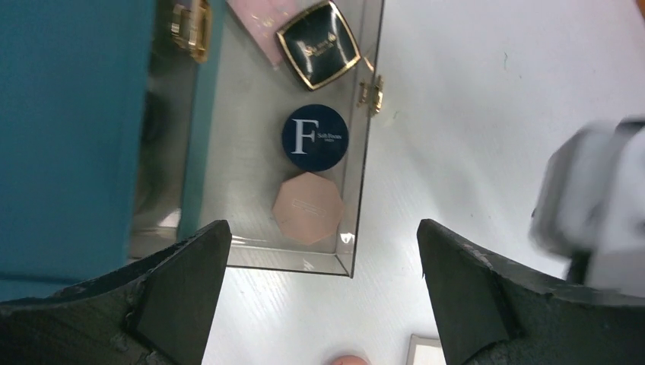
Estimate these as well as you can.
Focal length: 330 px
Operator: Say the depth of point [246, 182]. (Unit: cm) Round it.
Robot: 33 cm.
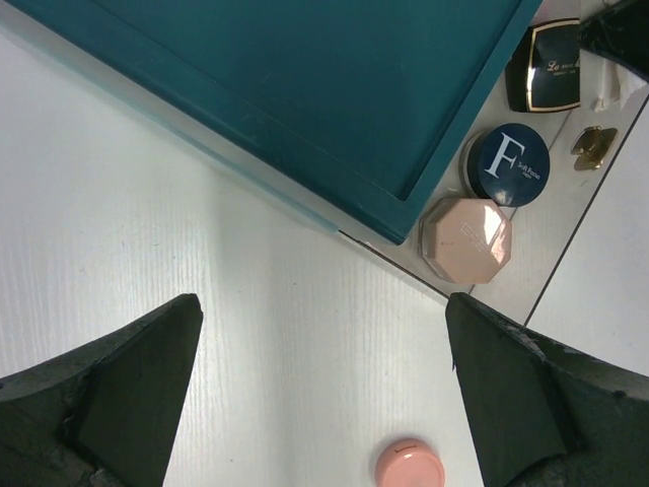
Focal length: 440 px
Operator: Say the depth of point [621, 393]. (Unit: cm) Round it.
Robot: 7 cm.
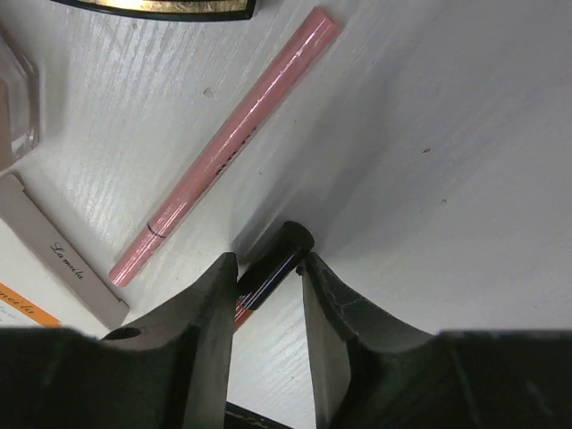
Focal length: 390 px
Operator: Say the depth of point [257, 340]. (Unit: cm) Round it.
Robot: 18 cm.
